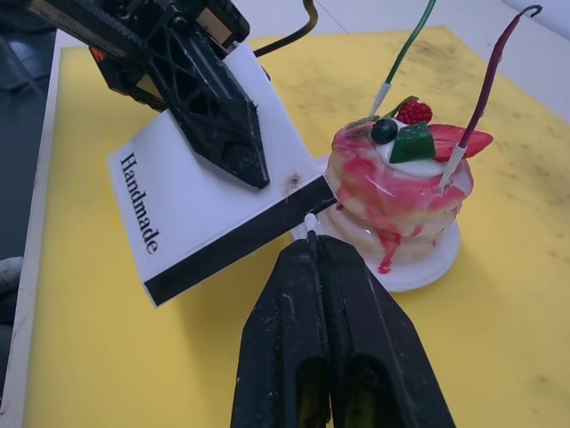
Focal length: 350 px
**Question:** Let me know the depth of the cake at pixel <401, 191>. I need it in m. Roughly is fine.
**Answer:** 0.18

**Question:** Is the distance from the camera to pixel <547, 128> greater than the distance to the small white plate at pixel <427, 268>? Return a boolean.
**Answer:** True

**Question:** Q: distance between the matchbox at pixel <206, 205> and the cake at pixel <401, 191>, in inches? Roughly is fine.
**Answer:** 4

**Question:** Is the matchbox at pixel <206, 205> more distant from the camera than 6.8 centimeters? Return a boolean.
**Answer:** True

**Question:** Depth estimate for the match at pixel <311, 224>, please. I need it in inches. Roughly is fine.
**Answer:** 4

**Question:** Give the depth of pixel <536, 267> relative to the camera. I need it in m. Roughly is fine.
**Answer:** 0.24

